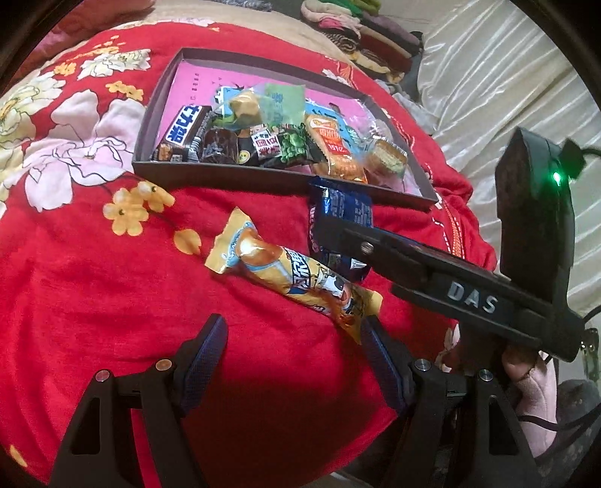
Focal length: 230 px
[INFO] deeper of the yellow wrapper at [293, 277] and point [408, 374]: The yellow wrapper at [293, 277].
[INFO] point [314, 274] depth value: 129 mm.
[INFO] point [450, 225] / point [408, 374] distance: 293 mm.
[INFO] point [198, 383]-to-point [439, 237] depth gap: 179 mm.
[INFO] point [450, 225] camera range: 280 mm.
